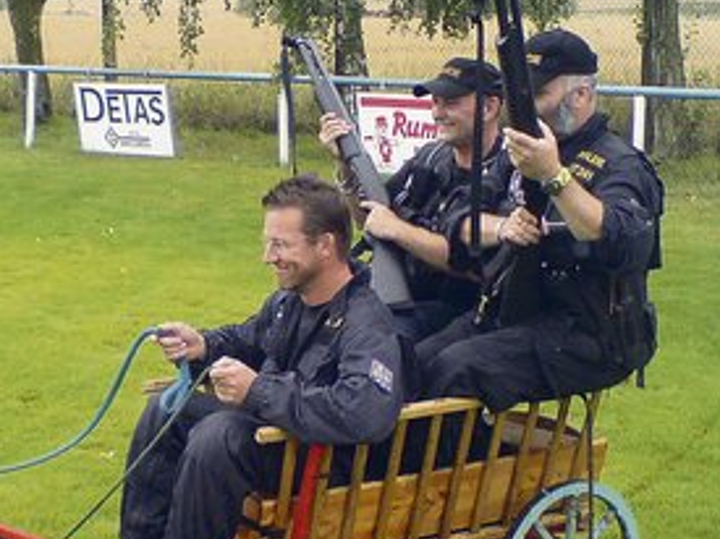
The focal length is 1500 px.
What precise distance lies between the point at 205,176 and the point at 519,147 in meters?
13.1

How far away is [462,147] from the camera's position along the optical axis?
5.84 meters

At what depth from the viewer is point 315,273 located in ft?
16.5

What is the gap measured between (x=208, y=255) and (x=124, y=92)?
676cm

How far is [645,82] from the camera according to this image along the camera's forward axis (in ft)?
61.3

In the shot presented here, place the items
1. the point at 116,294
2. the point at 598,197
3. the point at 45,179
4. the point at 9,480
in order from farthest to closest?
the point at 45,179 → the point at 116,294 → the point at 9,480 → the point at 598,197

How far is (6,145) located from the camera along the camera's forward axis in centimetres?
2100

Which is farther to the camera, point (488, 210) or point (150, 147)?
point (150, 147)

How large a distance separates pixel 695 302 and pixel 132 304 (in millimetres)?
4184

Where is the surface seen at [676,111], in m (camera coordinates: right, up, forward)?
(3.66, 1.83, 17.75)

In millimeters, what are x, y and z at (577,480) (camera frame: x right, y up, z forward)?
(789, -768, 5500)

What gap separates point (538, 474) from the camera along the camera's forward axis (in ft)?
17.8

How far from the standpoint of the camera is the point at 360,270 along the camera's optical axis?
17.3ft

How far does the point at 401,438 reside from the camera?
15.8 feet

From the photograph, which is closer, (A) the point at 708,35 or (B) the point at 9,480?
(B) the point at 9,480

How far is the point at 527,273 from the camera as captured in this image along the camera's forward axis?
5.20 metres

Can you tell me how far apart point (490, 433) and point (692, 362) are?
4.68m

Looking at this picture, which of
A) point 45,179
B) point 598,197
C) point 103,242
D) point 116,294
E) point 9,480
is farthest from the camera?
point 45,179

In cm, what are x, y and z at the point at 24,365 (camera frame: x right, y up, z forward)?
(-217, -62, 959)

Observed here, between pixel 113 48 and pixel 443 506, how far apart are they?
64.2ft

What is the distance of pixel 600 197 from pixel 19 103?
21146 mm

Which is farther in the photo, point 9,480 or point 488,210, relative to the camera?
point 9,480

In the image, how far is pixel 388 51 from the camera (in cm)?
2018
